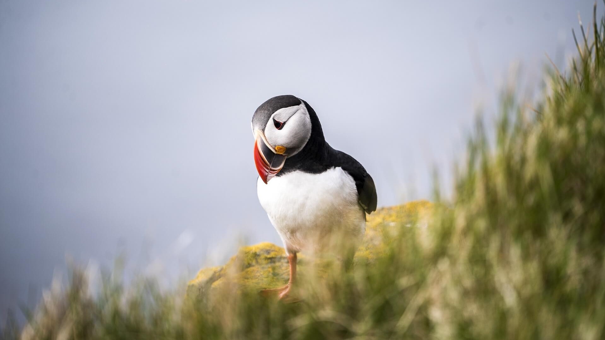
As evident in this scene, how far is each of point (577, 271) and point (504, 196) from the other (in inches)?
15.6

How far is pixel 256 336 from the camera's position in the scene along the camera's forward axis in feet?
13.9

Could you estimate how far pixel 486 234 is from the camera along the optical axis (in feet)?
12.3

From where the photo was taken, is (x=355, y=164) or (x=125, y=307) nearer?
(x=125, y=307)

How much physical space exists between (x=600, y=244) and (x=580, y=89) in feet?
5.09

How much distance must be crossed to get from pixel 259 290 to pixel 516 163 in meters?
2.80

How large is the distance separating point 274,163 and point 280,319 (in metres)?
2.21

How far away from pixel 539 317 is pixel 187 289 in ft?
12.1

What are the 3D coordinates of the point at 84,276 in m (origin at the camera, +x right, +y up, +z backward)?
(-1.11, -0.55, -5.14)

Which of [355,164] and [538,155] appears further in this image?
[355,164]

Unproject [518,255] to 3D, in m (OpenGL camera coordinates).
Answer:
(0.75, -0.30, -3.52)

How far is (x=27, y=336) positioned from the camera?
4.98 meters

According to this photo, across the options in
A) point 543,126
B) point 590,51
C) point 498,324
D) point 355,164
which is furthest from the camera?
point 355,164

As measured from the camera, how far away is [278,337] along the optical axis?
423cm

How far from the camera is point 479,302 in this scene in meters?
3.49

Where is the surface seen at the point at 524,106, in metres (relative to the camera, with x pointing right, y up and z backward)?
(0.96, 0.27, -4.37)

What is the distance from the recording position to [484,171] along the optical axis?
12.8 feet

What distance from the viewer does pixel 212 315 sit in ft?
14.8

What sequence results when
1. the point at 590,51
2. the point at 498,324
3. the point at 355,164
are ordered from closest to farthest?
the point at 498,324 < the point at 590,51 < the point at 355,164

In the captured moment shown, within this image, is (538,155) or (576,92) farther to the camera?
(576,92)

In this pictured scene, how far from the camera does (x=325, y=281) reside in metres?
4.33

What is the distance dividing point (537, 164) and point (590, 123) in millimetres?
492

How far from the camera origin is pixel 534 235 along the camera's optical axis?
3.78 m
